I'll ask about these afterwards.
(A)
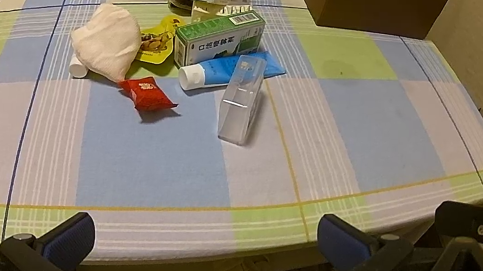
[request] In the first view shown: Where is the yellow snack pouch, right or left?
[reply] left
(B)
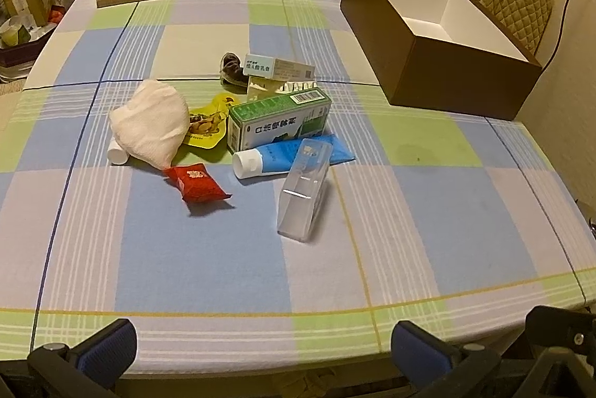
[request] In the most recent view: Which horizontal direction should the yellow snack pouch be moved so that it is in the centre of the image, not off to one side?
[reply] right
